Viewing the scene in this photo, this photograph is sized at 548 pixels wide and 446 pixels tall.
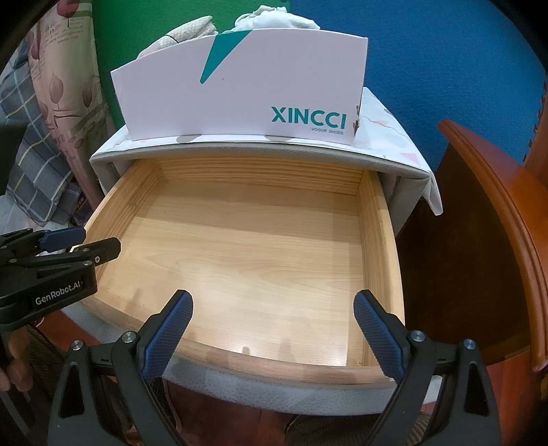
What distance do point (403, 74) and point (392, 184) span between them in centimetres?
42.2

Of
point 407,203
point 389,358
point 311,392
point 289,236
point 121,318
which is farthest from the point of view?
point 289,236

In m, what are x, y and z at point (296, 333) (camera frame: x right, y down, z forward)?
(0.025, 0.123, 0.214)

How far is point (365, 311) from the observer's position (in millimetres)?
90

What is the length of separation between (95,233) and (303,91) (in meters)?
0.341

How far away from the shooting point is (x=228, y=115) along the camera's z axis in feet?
0.659

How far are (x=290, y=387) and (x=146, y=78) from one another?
31.5 centimetres

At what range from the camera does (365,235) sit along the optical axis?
0.883 ft

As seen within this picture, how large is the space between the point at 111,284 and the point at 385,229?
15.31 inches

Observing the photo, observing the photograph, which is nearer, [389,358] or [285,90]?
[389,358]

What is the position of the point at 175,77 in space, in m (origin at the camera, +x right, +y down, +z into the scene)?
(-0.104, -0.156, 0.169)

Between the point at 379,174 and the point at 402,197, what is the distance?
67mm

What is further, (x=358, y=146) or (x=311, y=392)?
(x=358, y=146)

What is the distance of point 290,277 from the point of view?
0.260 metres

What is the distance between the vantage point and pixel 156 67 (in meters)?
0.158

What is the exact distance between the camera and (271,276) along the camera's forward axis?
262mm

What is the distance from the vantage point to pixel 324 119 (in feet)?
0.601

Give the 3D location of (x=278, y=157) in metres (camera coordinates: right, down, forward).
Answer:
(0.005, -0.067, 0.209)

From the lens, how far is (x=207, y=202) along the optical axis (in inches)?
13.76

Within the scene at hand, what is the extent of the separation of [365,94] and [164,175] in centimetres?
45.5

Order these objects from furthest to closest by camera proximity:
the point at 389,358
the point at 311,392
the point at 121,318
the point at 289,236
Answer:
the point at 289,236 → the point at 121,318 → the point at 311,392 → the point at 389,358

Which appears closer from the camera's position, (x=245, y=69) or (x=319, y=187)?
(x=245, y=69)

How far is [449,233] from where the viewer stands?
27.8 centimetres
